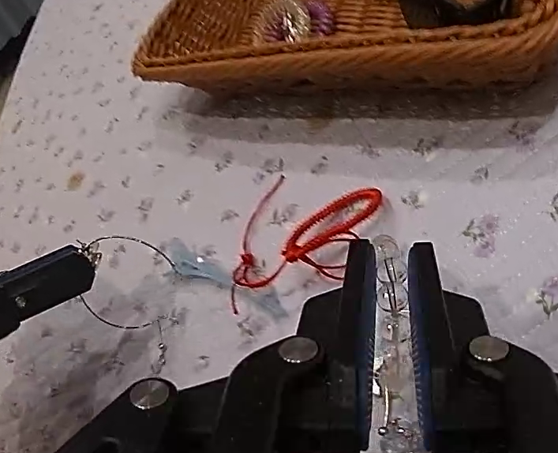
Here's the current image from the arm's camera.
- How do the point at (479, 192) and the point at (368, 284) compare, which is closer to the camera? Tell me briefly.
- The point at (368, 284).
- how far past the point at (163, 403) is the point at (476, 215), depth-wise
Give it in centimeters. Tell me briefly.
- The point at (476, 215) sits 11.8 cm further back.
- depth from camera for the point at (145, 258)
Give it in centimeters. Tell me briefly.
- Its depth is about 28.5 cm.
